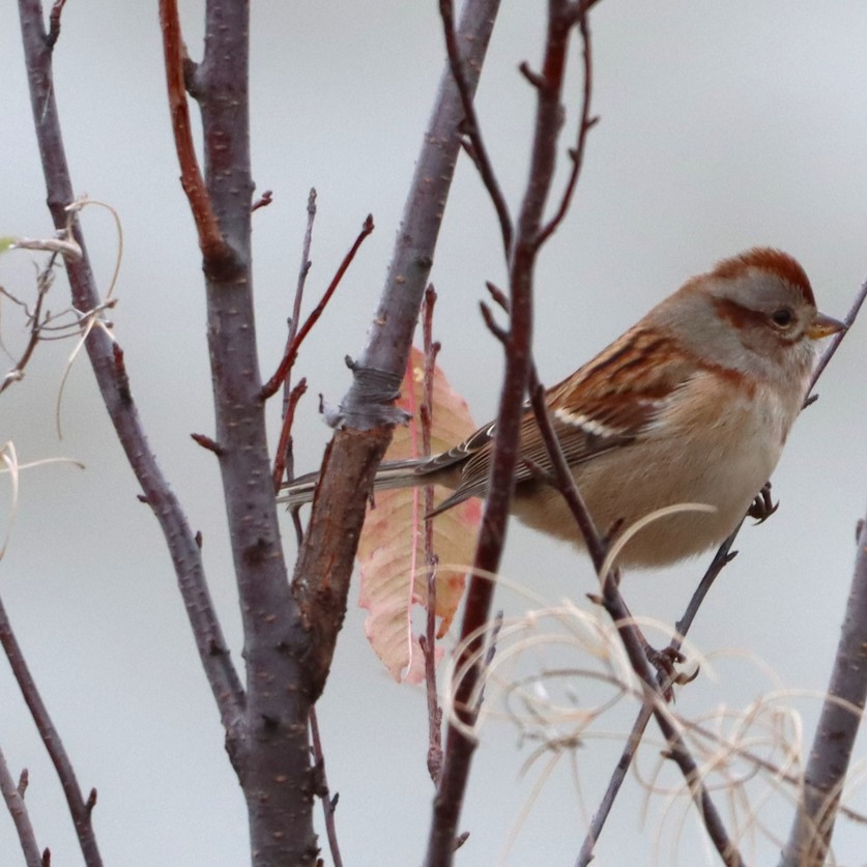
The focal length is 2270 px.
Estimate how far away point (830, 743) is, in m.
0.43
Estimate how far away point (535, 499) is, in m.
0.66
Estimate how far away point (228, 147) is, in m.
0.46
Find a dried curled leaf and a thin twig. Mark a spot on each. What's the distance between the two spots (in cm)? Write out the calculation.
Dried curled leaf: pixel (405, 538), depth ≈ 53.7 cm
Thin twig: pixel (428, 549), depth ≈ 49.9 cm
Difference across the image ≈ 0.9 cm
Depth difference = 53.7 - 49.9 = 3.8 cm
Straight-line distance = √(difference across the image² + depth difference²) = √(0.9² + 3.8²) = 3.9 cm
